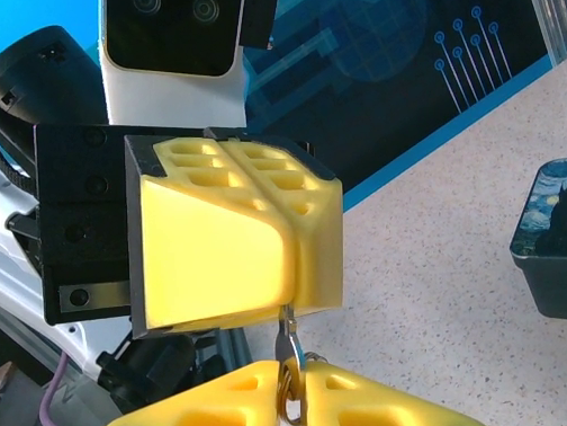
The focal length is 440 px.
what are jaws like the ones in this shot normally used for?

they're used for gripping and picking things up.

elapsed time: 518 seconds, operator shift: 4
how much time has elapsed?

518 seconds have elapsed.

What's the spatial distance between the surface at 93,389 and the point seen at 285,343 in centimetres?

69 centimeters

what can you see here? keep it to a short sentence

i can see yellow robot gripper fingers, a small shiny metal item, a dark blue patterned mat, a speckled tabletop and part of a dark container with a picture on it.

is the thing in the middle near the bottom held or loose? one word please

held

